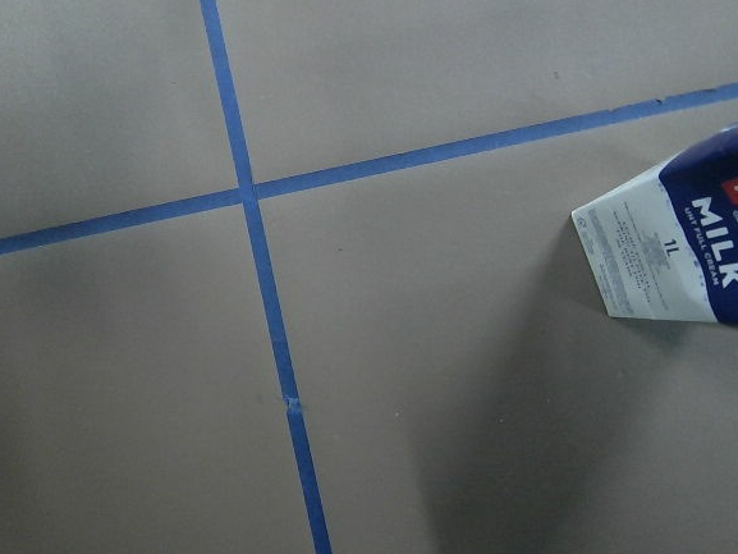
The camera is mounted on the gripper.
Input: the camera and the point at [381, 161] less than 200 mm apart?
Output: no
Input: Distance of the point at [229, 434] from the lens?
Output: 366 mm
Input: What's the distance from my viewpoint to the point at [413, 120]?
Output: 371 mm
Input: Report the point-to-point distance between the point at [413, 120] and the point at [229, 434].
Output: 225 mm
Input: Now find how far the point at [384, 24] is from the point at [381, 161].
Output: 86 mm
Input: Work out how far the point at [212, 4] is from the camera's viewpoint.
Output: 372 mm
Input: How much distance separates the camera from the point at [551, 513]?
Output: 366 mm
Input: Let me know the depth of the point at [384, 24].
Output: 372 mm
